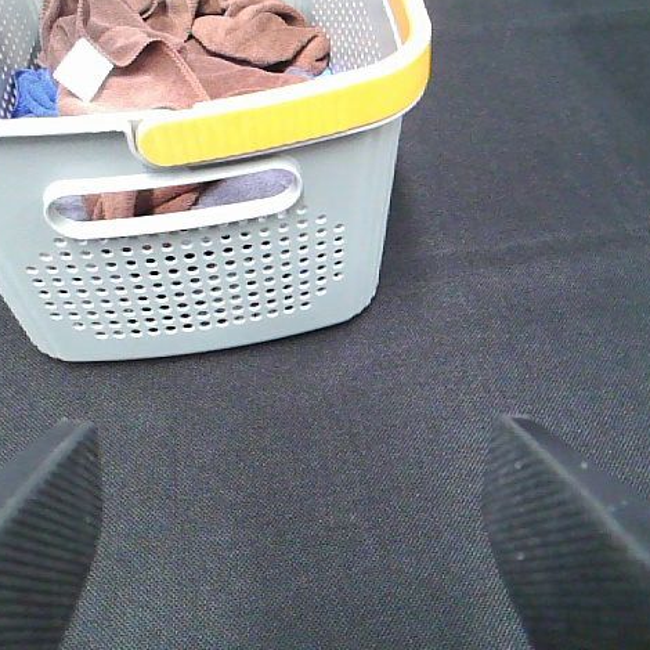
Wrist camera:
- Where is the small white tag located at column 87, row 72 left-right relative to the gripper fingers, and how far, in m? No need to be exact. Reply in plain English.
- The left-right offset of the small white tag located at column 87, row 72 with respect to the end effector is 0.13 m left.
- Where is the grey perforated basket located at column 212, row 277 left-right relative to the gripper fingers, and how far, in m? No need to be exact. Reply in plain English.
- The left-right offset of the grey perforated basket located at column 212, row 277 with respect to the end effector is 0.04 m left.
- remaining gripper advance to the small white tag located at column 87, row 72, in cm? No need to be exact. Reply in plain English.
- Along the gripper's pointing direction, the small white tag located at column 87, row 72 lies ahead of the fingertips by 36 cm.
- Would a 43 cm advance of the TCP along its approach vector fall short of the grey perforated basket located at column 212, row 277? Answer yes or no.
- no
